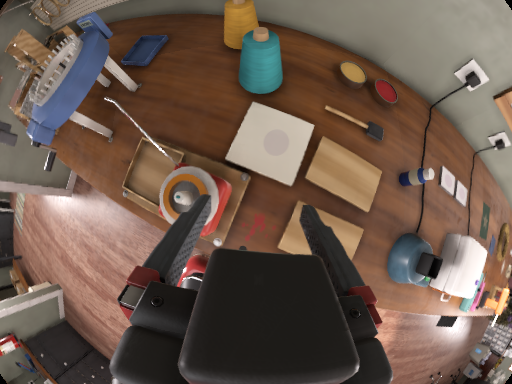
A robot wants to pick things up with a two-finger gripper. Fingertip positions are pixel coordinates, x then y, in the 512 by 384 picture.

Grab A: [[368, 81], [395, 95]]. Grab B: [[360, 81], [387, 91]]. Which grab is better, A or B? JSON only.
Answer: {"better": "A", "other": "finger_hits_object"}

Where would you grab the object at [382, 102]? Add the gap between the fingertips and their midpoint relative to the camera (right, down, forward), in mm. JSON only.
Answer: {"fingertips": [[370, 82], [393, 107]], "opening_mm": 90, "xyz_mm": [332, -256, 375]}

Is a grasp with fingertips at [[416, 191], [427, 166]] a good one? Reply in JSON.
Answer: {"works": true}

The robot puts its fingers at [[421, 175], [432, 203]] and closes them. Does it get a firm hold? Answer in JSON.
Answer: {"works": false, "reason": "finger_hits_object"}

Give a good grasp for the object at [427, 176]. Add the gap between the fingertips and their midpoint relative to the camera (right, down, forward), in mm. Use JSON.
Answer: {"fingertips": [[418, 163], [422, 188]], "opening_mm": 54, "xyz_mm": [352, -34, 296]}

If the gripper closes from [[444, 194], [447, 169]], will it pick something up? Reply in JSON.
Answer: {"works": true}

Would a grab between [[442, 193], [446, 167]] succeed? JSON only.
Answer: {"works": true}

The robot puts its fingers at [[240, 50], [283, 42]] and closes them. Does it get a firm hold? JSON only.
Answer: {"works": true}

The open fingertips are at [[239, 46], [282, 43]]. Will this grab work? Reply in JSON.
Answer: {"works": true}

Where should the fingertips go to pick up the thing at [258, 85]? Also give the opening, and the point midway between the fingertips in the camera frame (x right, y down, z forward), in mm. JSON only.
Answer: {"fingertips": [[237, 47], [284, 47]], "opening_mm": 84, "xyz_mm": [9, -256, 266]}

